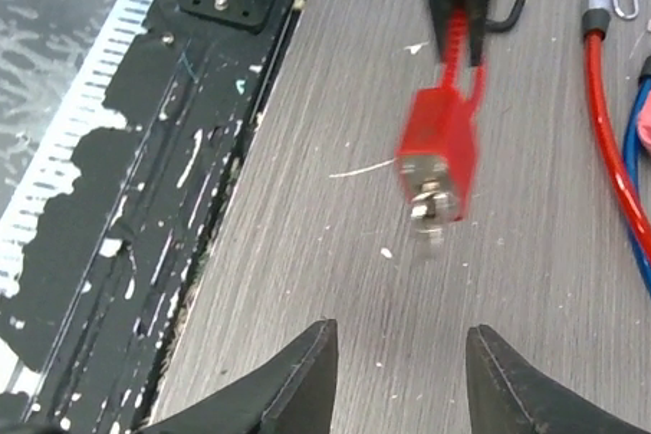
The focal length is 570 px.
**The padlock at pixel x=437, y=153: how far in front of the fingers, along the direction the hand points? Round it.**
2 inches.

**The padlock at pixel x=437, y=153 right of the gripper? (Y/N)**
Y.

